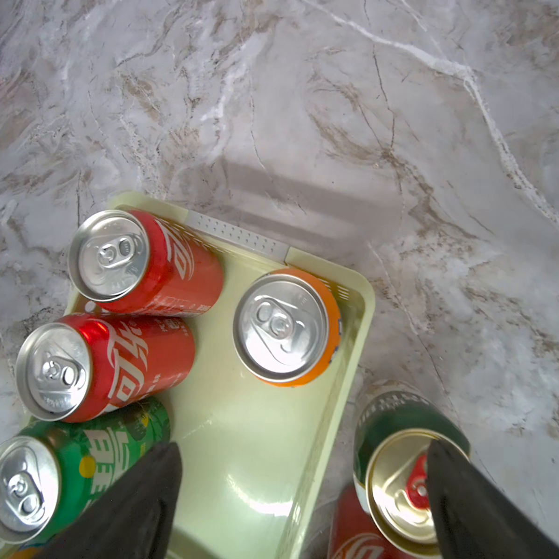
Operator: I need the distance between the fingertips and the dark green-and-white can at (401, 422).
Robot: 9.0 centimeters.
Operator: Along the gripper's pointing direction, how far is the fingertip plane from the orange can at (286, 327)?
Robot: 7.9 centimeters.
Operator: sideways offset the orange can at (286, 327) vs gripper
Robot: Left by 1.0 centimeters.
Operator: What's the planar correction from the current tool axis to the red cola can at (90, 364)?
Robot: Left by 12.7 centimeters, down by 3.7 centimeters.
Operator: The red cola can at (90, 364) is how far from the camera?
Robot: 18.5 centimeters.
